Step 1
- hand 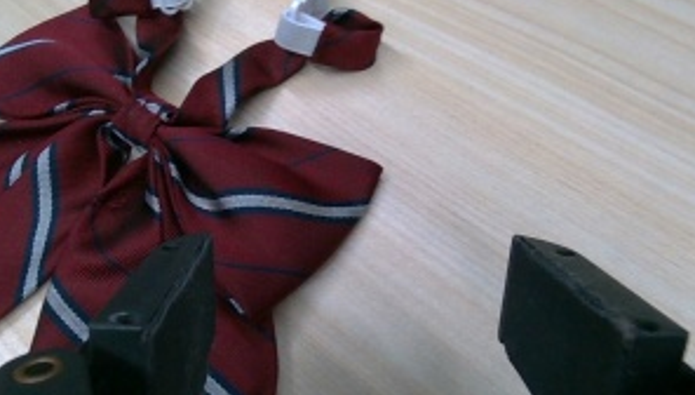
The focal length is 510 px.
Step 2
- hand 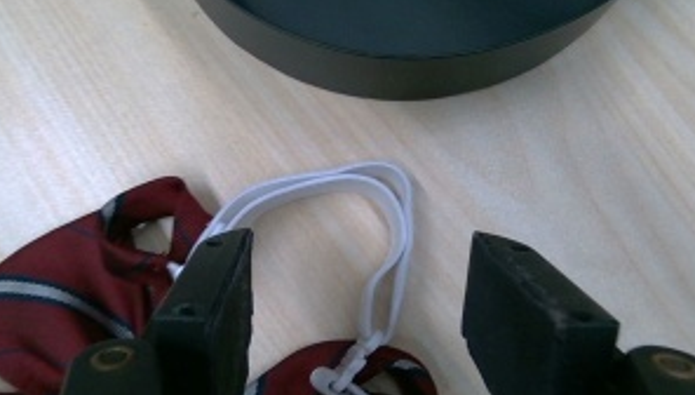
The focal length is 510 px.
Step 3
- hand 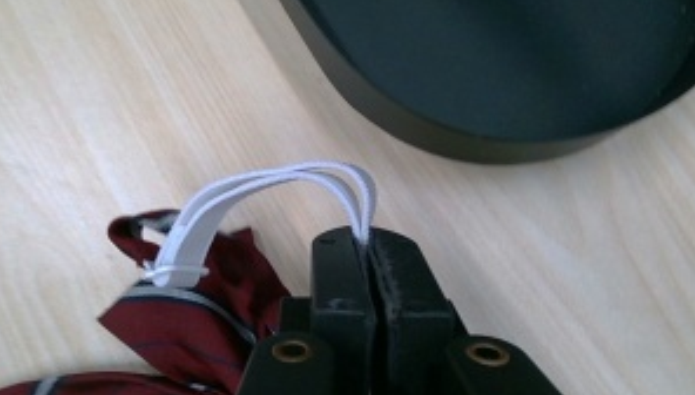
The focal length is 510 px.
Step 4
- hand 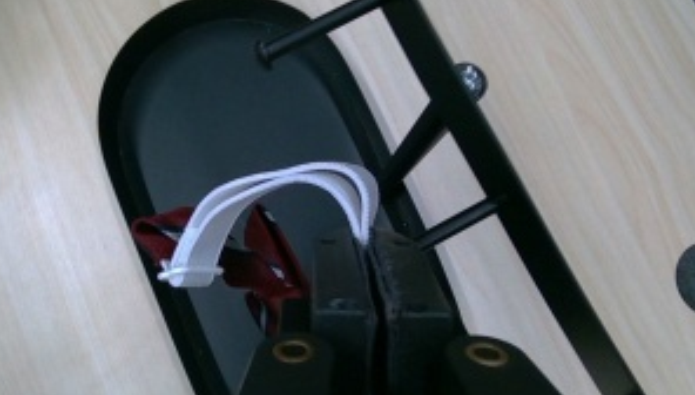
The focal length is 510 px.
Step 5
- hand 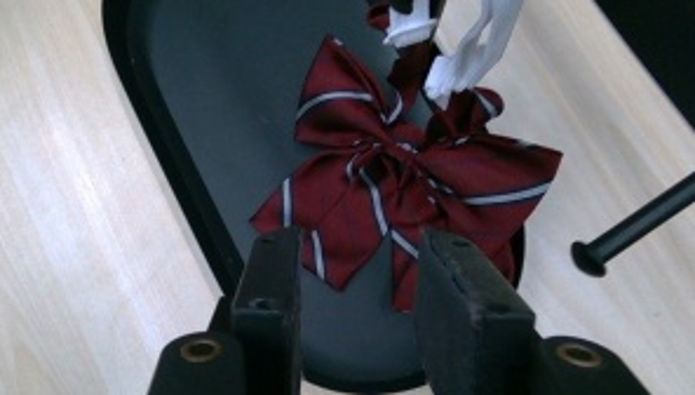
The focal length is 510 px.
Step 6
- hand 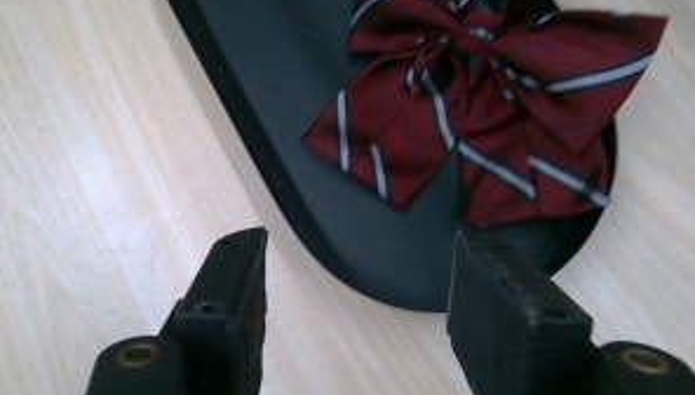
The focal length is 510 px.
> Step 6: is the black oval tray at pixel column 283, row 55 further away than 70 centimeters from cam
nope
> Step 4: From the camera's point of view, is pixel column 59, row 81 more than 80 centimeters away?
nope
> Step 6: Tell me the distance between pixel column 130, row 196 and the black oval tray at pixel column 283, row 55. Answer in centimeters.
My estimate is 11.0 centimeters.
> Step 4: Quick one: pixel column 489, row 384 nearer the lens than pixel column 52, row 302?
yep
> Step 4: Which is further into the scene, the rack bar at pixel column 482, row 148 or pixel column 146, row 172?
Pixel column 146, row 172 sits farther back.
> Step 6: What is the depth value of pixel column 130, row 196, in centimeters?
Roughly 26.1 centimeters.
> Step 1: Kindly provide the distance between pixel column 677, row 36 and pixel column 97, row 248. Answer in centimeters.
Best guess: 18.9 centimeters.
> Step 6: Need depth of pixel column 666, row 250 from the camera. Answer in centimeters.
Roughly 25.1 centimeters.
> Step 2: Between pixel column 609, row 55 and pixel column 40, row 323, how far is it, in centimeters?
Around 17.2 centimeters.
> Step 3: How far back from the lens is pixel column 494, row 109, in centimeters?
18.9 centimeters, roughly.
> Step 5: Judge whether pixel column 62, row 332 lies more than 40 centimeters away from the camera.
nope
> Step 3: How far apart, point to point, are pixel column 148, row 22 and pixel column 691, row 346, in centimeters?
About 22.5 centimeters.
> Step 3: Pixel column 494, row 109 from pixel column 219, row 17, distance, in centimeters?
I get 10.7 centimeters.
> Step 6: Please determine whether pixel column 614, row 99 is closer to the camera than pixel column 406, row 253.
yep
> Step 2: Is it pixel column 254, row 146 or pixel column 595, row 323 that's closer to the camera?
Pixel column 595, row 323 is closest.
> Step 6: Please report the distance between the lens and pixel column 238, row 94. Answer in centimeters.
Roughly 27.0 centimeters from the viewpoint.
